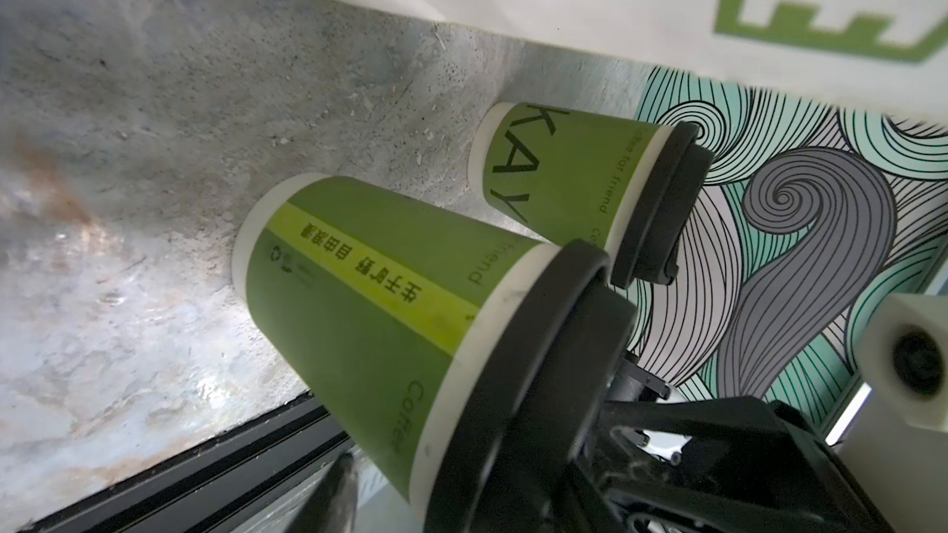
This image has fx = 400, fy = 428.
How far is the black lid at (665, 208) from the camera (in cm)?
20.4
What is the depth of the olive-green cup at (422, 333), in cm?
10.9
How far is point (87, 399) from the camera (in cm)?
11.8
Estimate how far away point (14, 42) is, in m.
0.08
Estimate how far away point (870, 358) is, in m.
0.15
